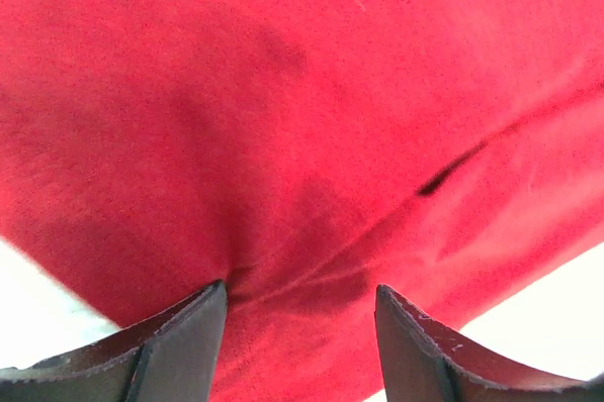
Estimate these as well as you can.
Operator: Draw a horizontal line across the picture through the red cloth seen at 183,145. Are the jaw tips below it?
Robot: yes
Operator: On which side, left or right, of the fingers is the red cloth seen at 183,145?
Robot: left
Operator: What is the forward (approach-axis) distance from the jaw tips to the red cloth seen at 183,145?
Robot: 17 millimetres
